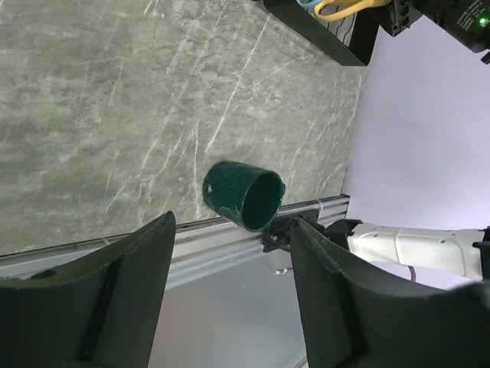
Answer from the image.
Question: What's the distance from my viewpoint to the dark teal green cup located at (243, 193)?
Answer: I'd estimate 39 centimeters.

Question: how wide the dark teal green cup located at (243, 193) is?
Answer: Probably around 8 centimeters.

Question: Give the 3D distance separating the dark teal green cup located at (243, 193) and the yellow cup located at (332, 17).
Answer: Roughly 30 centimeters.

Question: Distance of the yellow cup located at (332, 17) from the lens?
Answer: It's 44 centimeters away.

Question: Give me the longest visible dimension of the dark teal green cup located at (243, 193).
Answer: I'd put the dark teal green cup located at (243, 193) at 12 centimeters.

